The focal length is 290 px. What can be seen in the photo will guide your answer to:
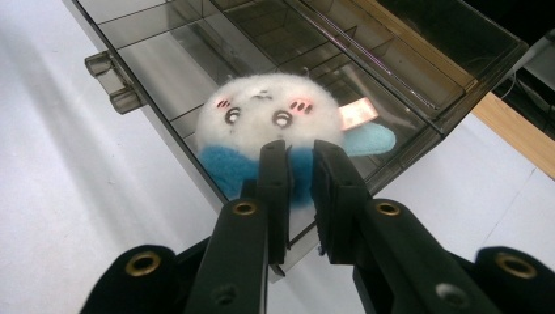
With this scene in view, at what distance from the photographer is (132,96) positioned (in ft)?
0.414

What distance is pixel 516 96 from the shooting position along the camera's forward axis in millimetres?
1500

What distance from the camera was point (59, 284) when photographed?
0.503 feet

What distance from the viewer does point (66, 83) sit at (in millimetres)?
218

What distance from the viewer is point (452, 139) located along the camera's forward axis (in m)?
0.274

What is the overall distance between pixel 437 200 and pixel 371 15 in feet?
0.556

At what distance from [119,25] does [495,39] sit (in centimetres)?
23.5

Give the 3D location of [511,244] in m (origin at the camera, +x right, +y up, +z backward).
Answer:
(0.186, -0.070, -0.225)

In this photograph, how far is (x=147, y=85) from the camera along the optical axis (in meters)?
0.232

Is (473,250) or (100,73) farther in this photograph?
(473,250)

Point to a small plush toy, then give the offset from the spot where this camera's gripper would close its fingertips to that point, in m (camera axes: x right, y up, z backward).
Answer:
(267, 118), offset (-0.012, 0.019, 0.018)

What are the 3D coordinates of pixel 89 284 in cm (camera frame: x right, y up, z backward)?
(-10.3, -7.1, -15.6)

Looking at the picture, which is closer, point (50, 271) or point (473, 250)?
point (50, 271)

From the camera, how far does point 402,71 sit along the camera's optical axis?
9.64 inches

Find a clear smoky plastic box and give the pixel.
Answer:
(420,67)

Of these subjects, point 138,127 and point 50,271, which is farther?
point 138,127

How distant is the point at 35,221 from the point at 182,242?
85 mm

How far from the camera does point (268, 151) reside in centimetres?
8.7

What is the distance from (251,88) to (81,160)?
0.504 feet
